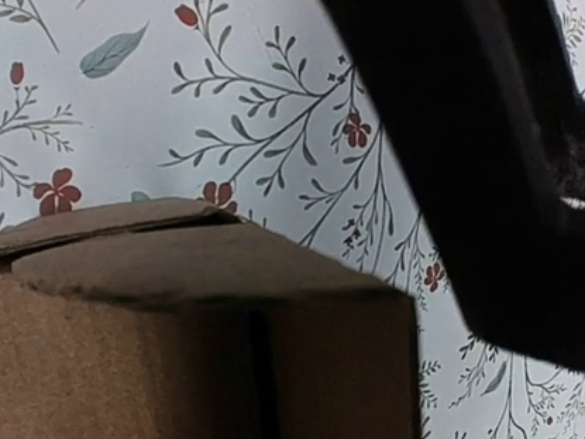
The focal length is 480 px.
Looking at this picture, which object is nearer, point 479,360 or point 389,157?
point 389,157

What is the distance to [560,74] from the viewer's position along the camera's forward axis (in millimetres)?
60

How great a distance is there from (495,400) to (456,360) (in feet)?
0.185

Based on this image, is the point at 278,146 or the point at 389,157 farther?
the point at 389,157

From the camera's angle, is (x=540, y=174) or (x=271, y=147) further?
(x=271, y=147)

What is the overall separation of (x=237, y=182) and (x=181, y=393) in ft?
0.342

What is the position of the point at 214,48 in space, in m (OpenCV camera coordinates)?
(-0.032, -0.070, 0.188)

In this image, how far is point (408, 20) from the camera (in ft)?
0.093

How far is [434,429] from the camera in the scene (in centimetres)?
25.7

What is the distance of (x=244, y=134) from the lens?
0.196 m

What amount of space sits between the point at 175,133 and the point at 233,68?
0.036 m

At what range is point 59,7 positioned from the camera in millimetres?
159

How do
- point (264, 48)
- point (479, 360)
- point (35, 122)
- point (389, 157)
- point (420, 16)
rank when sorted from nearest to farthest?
point (420, 16) → point (35, 122) → point (264, 48) → point (389, 157) → point (479, 360)

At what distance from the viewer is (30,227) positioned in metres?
0.142

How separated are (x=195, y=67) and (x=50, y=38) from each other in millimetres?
59

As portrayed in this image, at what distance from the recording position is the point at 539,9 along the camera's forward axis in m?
0.058

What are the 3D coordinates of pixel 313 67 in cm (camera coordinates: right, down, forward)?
(0.9, -6.8, 20.6)

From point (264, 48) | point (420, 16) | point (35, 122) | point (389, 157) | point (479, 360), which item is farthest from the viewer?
point (479, 360)

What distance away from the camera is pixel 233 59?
191 millimetres

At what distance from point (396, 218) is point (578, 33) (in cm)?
21.9

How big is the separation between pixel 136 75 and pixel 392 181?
128mm

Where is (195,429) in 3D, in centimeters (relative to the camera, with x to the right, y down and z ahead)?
(-2.5, 5.2, 11.0)

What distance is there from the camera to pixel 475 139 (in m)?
0.031
